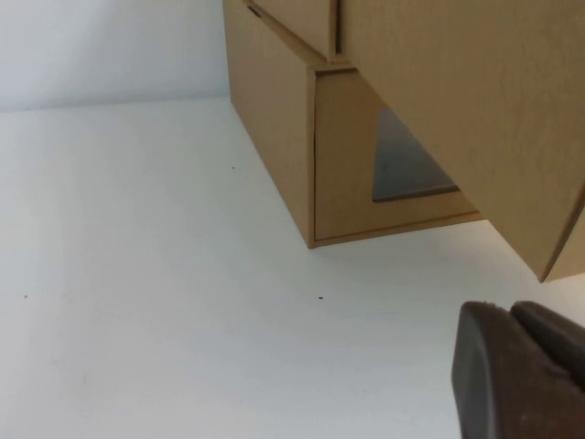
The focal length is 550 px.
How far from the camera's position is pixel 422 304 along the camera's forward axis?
36.9cm

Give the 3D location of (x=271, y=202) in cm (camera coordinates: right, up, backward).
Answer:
(-2.0, 2.0, -49.3)

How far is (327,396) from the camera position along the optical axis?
1.011 ft

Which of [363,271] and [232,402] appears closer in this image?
[232,402]

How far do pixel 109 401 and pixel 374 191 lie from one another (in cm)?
23.3

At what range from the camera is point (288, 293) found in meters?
0.385

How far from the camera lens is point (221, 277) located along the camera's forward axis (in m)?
0.404

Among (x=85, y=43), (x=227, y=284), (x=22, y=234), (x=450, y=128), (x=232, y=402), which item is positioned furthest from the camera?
(x=85, y=43)

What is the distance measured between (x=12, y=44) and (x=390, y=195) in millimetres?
497

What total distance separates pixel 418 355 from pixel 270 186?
9.44 inches

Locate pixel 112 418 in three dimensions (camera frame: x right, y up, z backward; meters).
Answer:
(-0.098, -0.105, -0.303)

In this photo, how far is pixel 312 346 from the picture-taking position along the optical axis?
0.341 m

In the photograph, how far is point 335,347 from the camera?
33.9 cm

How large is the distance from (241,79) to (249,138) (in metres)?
0.064

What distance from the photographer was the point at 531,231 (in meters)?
0.200

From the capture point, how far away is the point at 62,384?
1.065 ft

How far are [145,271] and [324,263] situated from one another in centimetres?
13.3

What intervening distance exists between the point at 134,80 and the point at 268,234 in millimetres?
364

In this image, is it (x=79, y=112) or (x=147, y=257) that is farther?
(x=79, y=112)

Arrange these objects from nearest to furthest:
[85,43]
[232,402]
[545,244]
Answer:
1. [545,244]
2. [232,402]
3. [85,43]

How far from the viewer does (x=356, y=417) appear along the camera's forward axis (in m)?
0.296

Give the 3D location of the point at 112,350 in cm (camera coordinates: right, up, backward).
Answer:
(-11.2, -7.8, -34.6)

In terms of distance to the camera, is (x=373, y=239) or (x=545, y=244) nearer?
(x=545, y=244)
